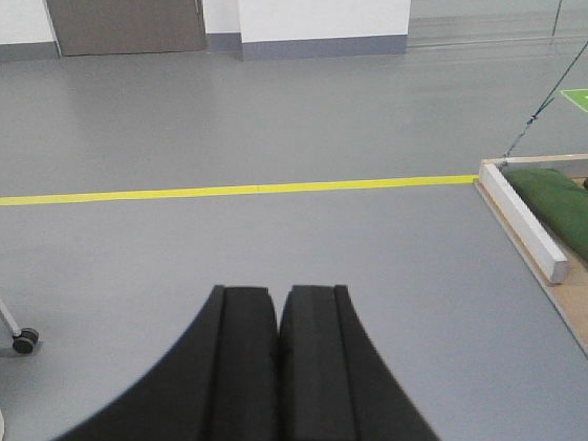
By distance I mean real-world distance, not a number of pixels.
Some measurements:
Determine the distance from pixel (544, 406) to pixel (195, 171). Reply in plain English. The distance of pixel (544, 406) from pixel (195, 171) is about 138 centimetres.
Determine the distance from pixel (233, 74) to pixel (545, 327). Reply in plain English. The distance of pixel (233, 74) from pixel (545, 327) is about 213 centimetres.
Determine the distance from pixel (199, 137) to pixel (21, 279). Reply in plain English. The distance of pixel (199, 137) from pixel (21, 279) is about 97 centimetres.
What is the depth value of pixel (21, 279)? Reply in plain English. Measured from the camera, pixel (21, 279) is 152 centimetres away.
